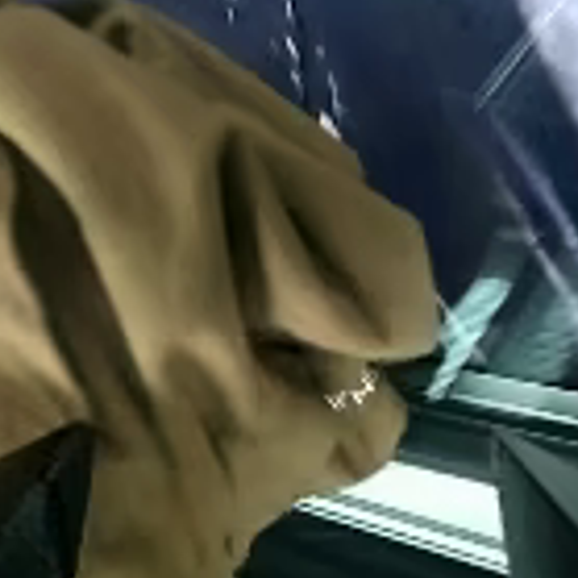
Depth estimate for pixel (2, 484), please. 13.3 centimetres
Along the viewing direction, how far away is pixel (363, 14)? 22.7 centimetres
what is distance of pixel (463, 330) to the camera 26.3 centimetres
How much distance separates the camera from pixel (538, 542)? 14.3 centimetres
How far is pixel (509, 397) from where the picture was taken? 26.3 centimetres
Does pixel (488, 280) sit beyond the 40 centimetres mark from the camera? No
How far away from the viewer does pixel (530, 251) sit? 24.1 centimetres
From pixel (530, 251), how far is pixel (509, 397)? 4.5 centimetres
